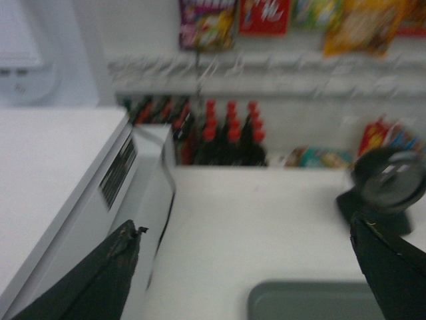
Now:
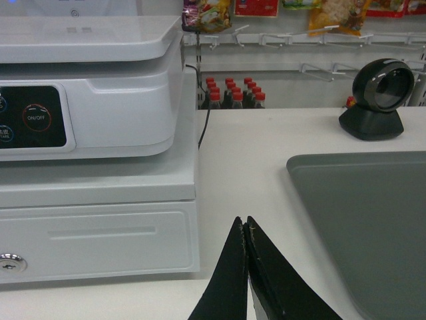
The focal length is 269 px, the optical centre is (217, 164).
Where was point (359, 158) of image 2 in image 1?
[344, 286]
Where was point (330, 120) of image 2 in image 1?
[327, 196]
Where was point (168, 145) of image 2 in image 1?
out of view
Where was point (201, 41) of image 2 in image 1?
[201, 61]
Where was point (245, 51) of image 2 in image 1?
[250, 72]
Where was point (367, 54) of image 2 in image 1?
[393, 76]
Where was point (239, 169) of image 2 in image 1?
[195, 288]
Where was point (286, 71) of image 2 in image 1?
[297, 93]
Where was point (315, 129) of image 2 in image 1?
[306, 210]
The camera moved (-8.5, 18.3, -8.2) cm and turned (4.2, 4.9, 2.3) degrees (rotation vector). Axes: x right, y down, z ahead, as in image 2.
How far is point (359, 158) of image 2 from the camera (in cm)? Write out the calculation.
Match in image 1: (344, 286)
Lens distortion: small
With the camera's turn undone = (344, 286) rotated by (-4.2, -4.9, -2.3) degrees = (326, 301)
Disparity in y = 301 - 158 = 143 px
Pixels from centre = 301 - 164 = 137 px
Depth = (focal length * move down - pixels from centre * move ahead) / disparity = (269 * 18.3 - 137 * (-8.2)) / 143 = (4922.7 - (-1123.4)) / 143 = 6046.1 / 143 = 42.3 cm
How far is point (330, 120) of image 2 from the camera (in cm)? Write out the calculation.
Match in image 1: (327, 196)
Lens distortion: small
With the camera's turn undone = (327, 196) rotated by (-4.2, -4.9, -2.3) degrees = (304, 211)
Disparity in y = 211 - 120 = 91 px
Pixels from centre = 211 - 164 = 47 px
Depth = (focal length * move down - pixels from centre * move ahead) / disparity = (269 * 18.3 - 47 * (-8.2)) / 91 = (4922.7 - (-385.4)) / 91 = 5308.1 / 91 = 58.3 cm
